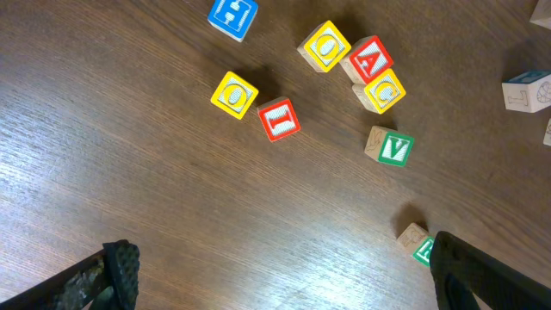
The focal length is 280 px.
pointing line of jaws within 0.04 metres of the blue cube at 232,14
No.
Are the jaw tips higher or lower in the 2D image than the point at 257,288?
Higher.
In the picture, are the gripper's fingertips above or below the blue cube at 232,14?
Below.
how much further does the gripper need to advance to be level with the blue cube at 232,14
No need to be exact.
17 centimetres.
